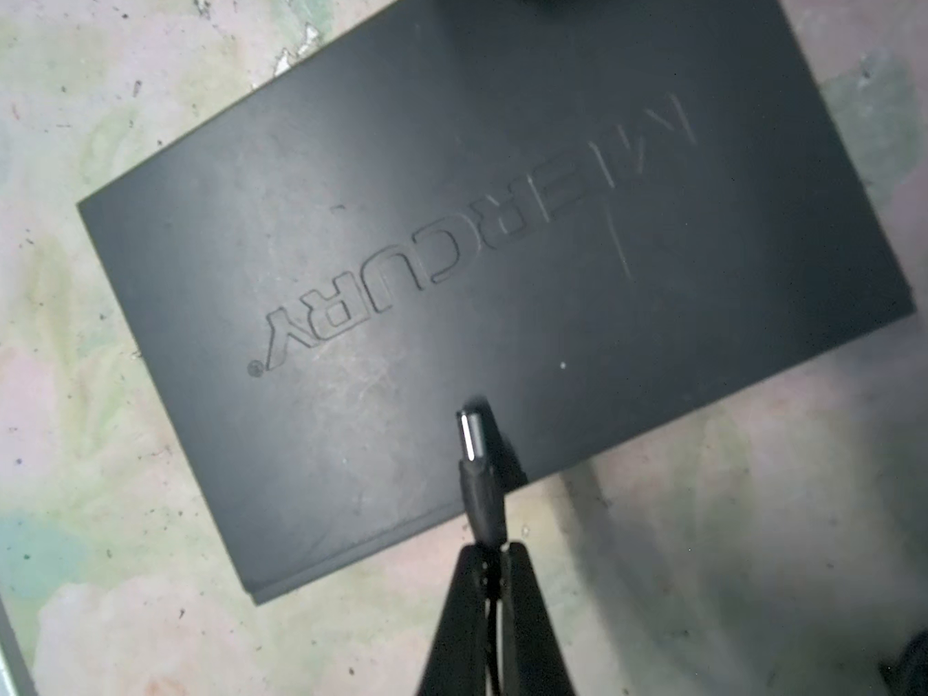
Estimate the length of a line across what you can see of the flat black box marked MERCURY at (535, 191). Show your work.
True size ≈ 16.2 cm
Edge pixels: (147, 365), (809, 70)
Apparent size = sqrt((809 - 147)^2 + (365 - 70)^2) = 725 px
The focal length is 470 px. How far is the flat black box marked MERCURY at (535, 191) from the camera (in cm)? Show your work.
Depth = focal length * true size / apparent size = 470 * 16.2 / 725 = 10.5 cm
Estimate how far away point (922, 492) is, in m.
0.12
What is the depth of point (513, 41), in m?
0.10
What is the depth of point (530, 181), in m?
0.10
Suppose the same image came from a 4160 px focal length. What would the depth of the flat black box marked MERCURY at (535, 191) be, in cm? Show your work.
Depth = focal length * true size / apparent size = 4160 * 16.2 / 725 = 93.0 cm
